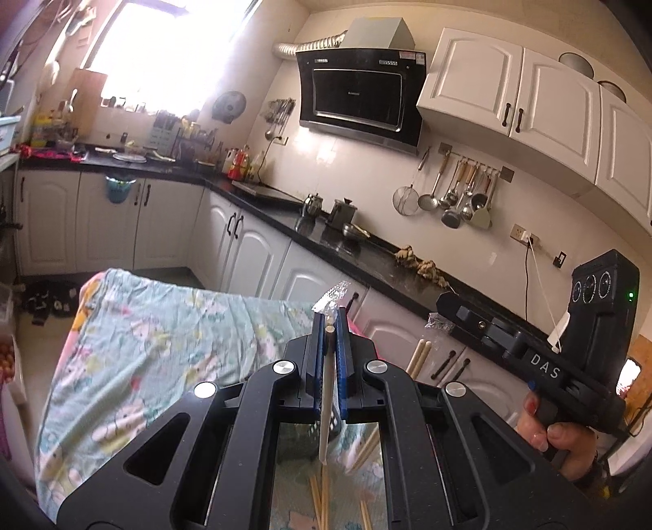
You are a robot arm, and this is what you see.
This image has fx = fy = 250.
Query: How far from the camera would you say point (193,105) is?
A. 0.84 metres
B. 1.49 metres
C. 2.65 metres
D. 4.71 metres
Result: B
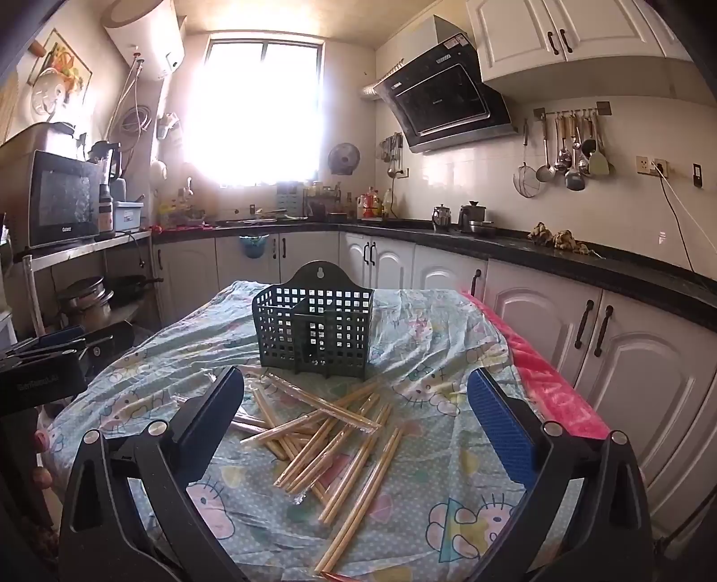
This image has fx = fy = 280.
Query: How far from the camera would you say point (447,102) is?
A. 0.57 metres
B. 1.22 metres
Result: B
